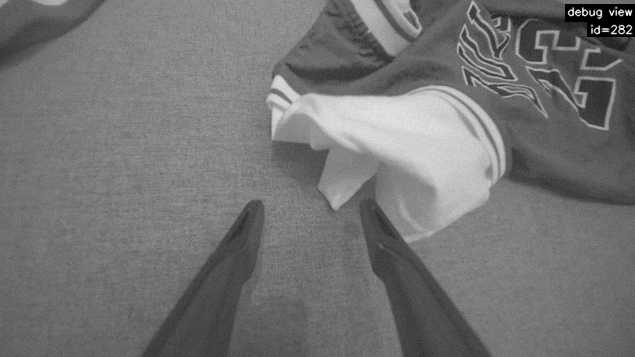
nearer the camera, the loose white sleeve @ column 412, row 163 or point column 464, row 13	the loose white sleeve @ column 412, row 163
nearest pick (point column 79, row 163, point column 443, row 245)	point column 79, row 163
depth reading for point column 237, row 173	11.6 centimeters
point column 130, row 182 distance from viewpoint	10.5 centimeters
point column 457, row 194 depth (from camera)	9.2 centimeters
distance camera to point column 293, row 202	11.7 centimeters
